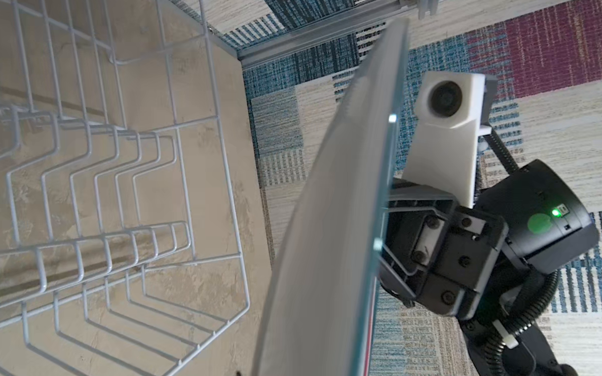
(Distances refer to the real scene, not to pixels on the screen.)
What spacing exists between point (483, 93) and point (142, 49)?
399 mm

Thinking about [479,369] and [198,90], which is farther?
[198,90]

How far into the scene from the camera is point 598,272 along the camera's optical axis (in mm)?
626

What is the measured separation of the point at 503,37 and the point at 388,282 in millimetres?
624

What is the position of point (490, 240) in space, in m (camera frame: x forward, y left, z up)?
(0.218, -0.113, -0.031)

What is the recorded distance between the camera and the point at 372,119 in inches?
2.75

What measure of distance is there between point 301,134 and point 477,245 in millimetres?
582

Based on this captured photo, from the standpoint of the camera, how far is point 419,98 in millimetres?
246

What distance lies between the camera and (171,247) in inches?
16.82

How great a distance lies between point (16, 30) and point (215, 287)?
37.8 centimetres

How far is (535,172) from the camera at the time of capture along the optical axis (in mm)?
276

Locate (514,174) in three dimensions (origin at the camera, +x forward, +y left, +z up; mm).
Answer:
(288, -166, 9)

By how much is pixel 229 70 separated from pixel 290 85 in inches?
6.08

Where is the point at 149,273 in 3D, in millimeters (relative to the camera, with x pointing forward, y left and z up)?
(383, 181, -94)

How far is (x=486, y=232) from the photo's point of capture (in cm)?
22.0

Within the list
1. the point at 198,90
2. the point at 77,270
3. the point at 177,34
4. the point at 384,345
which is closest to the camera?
the point at 77,270

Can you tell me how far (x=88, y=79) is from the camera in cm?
34.2

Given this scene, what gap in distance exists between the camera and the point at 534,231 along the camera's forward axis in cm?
27.0

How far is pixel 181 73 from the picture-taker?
517 mm

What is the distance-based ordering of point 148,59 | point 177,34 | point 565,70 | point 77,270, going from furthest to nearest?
point 565,70, point 177,34, point 148,59, point 77,270

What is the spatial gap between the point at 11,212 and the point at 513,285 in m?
0.40

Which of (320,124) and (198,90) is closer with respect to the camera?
(198,90)

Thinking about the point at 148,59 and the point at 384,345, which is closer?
the point at 148,59
